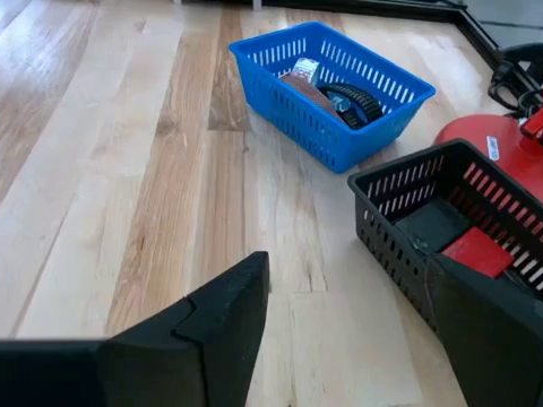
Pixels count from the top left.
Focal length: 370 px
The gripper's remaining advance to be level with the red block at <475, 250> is 133 millimetres.
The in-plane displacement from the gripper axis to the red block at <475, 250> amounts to 102 millimetres to the right and 63 millimetres down.
